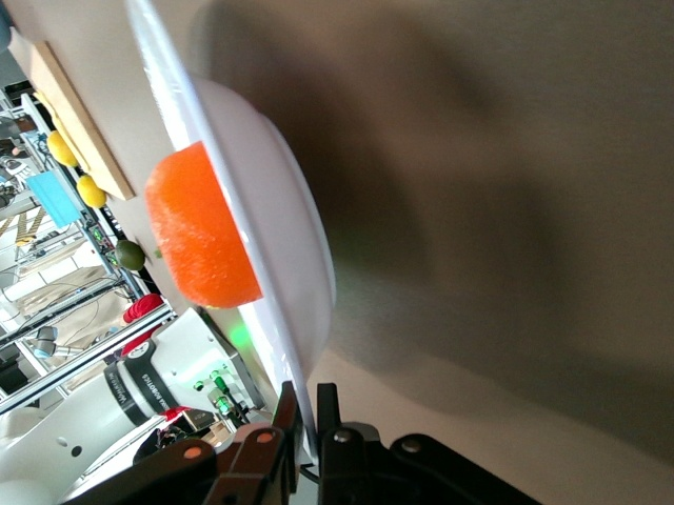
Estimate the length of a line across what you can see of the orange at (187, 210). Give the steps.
Physical span ≈ 6.5 cm
Edge pixels: (166, 158), (226, 307)
Span in the image = sqrt((226 - 166)^2 + (307 - 158)^2) = 161 px
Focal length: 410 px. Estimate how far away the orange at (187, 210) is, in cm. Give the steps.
Depth = focal length * physical span / span in the image = 410 * 6.5 / 161 = 16.6 cm
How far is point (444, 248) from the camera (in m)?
0.150
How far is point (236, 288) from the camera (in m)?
0.161
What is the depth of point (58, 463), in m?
0.587
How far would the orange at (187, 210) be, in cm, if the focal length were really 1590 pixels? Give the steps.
Depth = focal length * physical span / span in the image = 1590 * 6.5 / 161 = 64.2 cm
